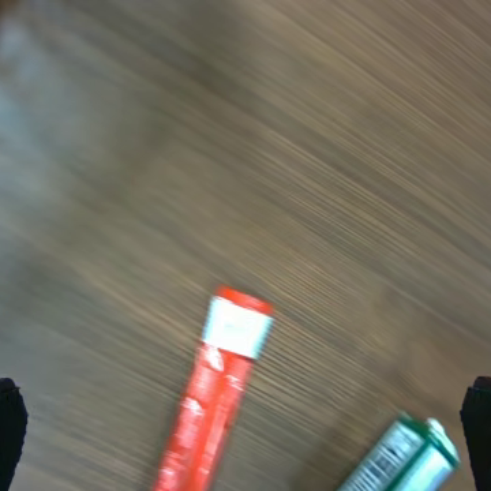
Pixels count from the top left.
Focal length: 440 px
How far are the fingers' ends from the red packet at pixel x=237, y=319, in cm? Round it. Answer in JSON. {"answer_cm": 15}
